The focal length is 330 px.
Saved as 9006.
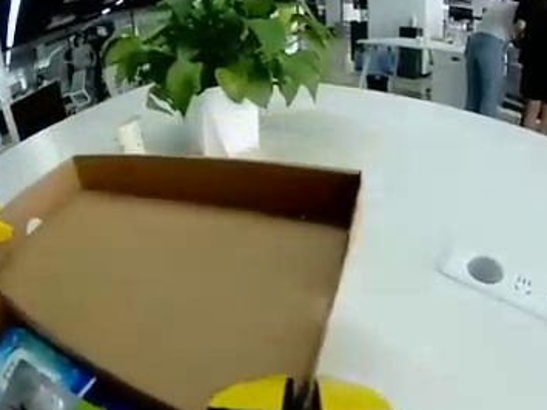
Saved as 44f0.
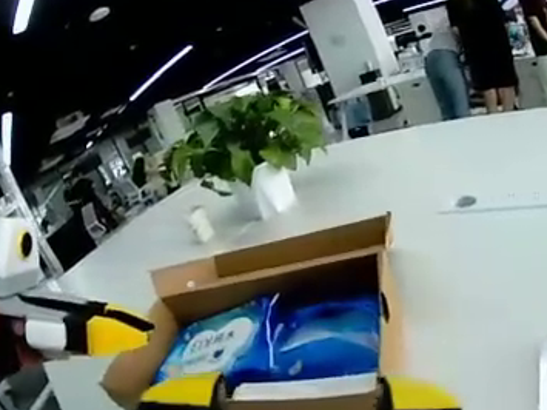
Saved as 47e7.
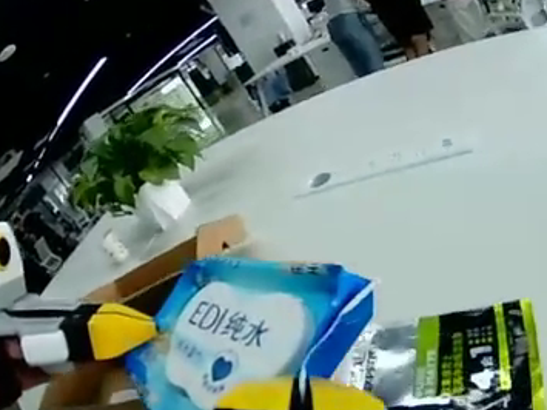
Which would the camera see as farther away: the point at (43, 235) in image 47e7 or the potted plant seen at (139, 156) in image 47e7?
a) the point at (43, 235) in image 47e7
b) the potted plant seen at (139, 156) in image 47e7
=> a
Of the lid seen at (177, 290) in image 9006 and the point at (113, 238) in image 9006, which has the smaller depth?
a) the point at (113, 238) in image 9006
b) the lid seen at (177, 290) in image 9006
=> b
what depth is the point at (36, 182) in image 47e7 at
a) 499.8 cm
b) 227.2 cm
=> a
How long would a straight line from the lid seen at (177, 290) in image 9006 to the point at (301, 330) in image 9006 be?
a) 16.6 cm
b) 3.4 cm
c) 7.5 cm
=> c
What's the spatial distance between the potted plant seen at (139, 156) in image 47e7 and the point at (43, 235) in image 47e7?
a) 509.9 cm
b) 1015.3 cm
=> a
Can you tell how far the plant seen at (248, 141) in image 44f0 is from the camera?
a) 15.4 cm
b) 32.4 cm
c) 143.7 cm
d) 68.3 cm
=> d
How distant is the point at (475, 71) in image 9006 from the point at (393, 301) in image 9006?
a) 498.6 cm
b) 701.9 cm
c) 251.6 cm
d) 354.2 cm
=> c
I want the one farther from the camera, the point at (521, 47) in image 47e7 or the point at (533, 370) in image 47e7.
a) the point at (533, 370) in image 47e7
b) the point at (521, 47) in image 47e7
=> b
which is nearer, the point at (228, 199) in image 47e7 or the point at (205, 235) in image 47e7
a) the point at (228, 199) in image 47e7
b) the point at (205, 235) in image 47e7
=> b
